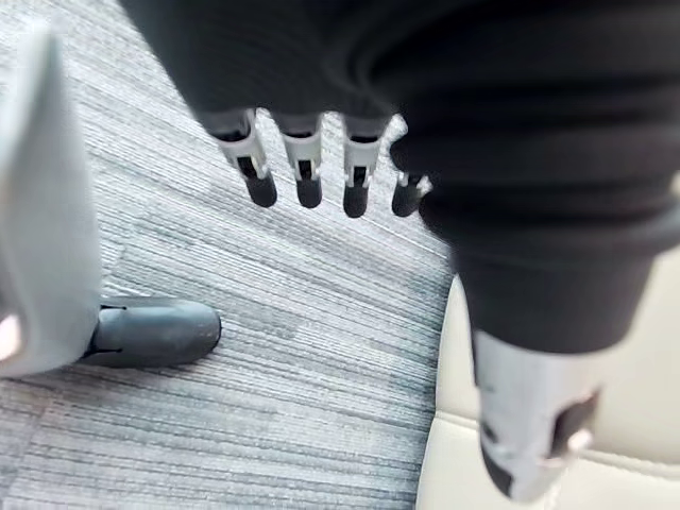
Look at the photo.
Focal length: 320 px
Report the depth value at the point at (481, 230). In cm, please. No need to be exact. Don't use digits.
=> Six centimetres
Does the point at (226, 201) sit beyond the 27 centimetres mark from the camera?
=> Yes
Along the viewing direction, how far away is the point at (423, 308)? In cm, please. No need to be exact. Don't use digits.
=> Forty-nine centimetres
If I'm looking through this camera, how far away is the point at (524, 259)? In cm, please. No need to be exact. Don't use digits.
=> Six centimetres
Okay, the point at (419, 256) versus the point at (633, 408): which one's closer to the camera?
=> The point at (633, 408)
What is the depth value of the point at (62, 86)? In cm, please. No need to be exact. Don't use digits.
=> Fifteen centimetres
